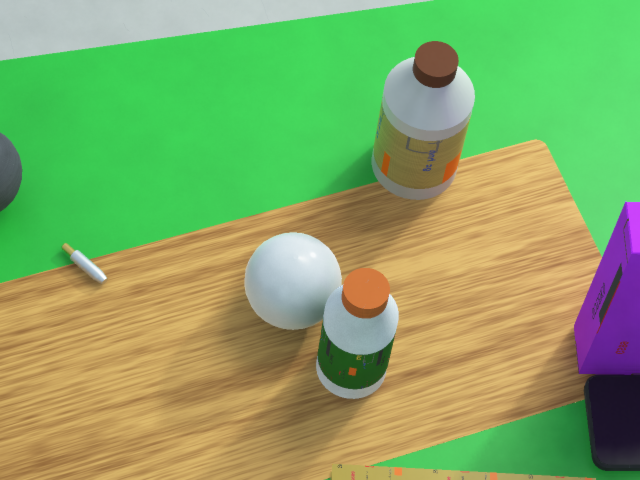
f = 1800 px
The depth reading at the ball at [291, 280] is 1.20 meters.
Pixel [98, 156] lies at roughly 1.31 meters from the camera.
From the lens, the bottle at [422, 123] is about 1.23 meters away.
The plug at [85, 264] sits 1.26 meters from the camera.
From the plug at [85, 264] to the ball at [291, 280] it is 0.16 meters.
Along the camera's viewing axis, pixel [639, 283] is 1.14 meters out.
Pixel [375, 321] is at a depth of 1.15 meters.
